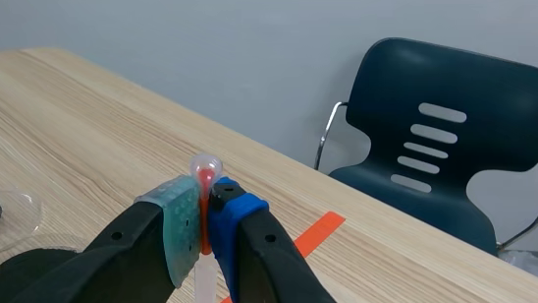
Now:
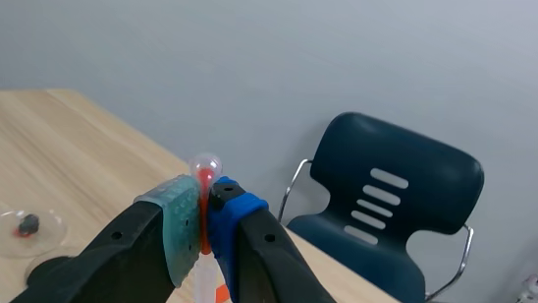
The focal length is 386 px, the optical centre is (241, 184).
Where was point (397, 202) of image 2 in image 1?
[453, 140]
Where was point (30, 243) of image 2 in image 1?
out of view
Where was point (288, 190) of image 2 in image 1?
[322, 140]
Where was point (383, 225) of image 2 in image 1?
[437, 169]
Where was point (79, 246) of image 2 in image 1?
[59, 233]
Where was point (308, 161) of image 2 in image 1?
[343, 104]
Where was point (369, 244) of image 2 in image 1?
[422, 193]
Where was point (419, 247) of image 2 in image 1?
[483, 189]
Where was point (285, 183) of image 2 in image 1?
[317, 133]
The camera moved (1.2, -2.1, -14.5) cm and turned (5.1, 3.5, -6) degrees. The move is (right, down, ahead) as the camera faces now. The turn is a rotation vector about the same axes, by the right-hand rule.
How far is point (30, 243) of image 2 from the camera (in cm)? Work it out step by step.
Same point in image 1: out of view, so can't triangulate
Depth ≈ 44.7 cm
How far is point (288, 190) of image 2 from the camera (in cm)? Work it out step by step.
Same point in image 1: (322, 140)
Lens distortion: small
With the camera's turn undone = (322, 140) rotated by (-5.1, -3.5, 6) degrees = (300, 182)
Shift in x = 300 - 288 = 12 px
Pixels from centre = 300 - 241 = 59 px
Depth = (focal length × move right - pixels from centre × move ahead) / shift = (386 × 1.2 - 59 × (-14.5)) / 12 = (463.2 - (-855.5)) / 12 = 1318.7 / 12 = 109.9 cm
